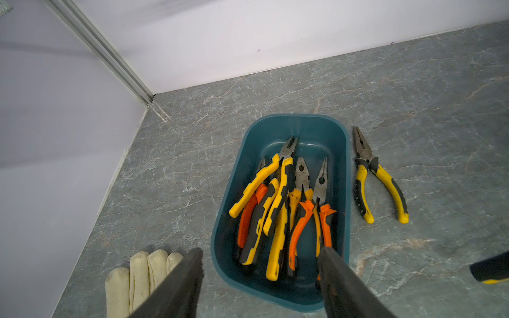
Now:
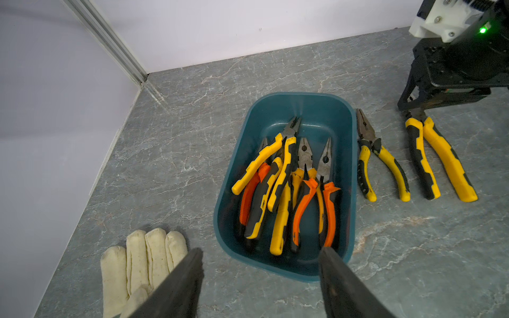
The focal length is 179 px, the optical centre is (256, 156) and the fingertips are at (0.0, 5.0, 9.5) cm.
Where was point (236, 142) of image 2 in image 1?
[235, 162]
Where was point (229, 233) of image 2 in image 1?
[226, 257]
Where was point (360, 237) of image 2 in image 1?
[358, 260]
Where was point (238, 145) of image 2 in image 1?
[237, 166]
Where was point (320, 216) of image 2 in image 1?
[317, 239]
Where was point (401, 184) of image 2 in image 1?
[399, 204]
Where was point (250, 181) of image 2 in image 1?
[247, 203]
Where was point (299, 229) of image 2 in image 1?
[296, 252]
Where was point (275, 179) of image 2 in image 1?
[271, 202]
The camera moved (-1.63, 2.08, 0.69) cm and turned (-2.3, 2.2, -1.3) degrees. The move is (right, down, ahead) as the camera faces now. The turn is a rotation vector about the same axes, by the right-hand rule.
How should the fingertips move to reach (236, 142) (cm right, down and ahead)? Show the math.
Same point in image 1: (235, 162)
Lens distortion: small, but non-square pixels can throw off triangulation
Depth by eye ≈ 27.8 cm
Right of the camera = (x − centre x) × depth / focal length = (236 − 256) × 27.8 / 179 = -3.1 cm
Down from the camera = (y − centre y) × depth / focal length = (142 − 156) × 27.8 / 179 = -2.2 cm
Offset = (right, down, depth) − fingertips = (-3.1, -2.2, 27.8) − (0.0, 5.0, 9.5) = (-3.1, -7.2, 18.3) cm
If I closed now, would that point be between the fingertips? no
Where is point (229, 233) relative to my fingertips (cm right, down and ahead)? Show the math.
Same point in image 1: (226, 257)
Lens distortion: small, but non-square pixels can throw off triangulation
Depth by eye ≈ 24.6 cm
Right of the camera ≈ -3.8 cm
Down from the camera ≈ 9.9 cm
Offset = (right, down, depth) − fingertips = (-3.8, 9.9, 24.6) − (0.0, 5.0, 9.5) = (-3.8, 4.9, 15.1) cm
If I closed now, would that point be between the fingertips? no
